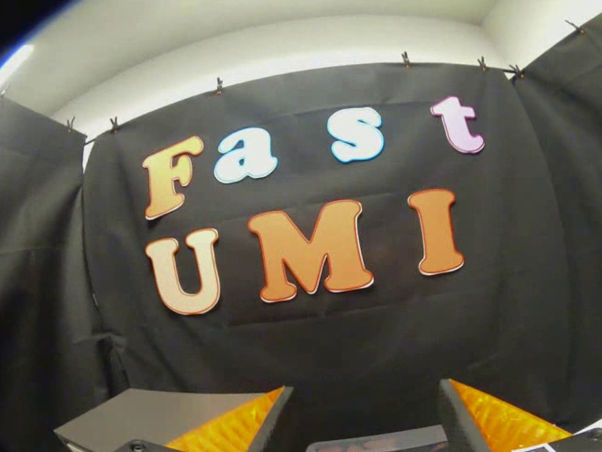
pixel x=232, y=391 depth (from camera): 91 centimeters
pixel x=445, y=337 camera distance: 85 centimeters
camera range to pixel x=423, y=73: 108 centimeters
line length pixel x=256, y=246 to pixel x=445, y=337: 74 centimeters
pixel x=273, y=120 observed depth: 108 centimeters
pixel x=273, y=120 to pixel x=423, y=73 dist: 71 centimeters
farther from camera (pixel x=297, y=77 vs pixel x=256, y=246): pixel x=297, y=77
